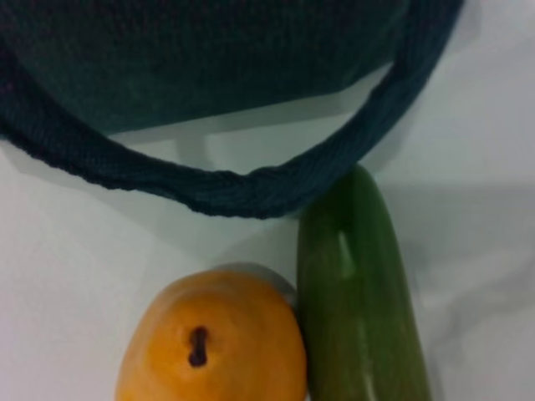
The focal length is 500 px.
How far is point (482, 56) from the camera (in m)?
0.274
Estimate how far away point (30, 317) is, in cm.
24.3
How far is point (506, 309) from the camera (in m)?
0.243
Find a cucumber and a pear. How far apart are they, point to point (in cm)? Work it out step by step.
Cucumber: pixel (359, 291), depth ≈ 19.8 cm
Pear: pixel (213, 338), depth ≈ 15.5 cm
Gap across the image ≈ 5.2 cm
Depth gap = 19.8 - 15.5 = 4.3 cm
Straight-line distance = sqrt(gap across the image^2 + depth gap^2) = sqrt(5.2^2 + 4.3^2) = 6.7 cm
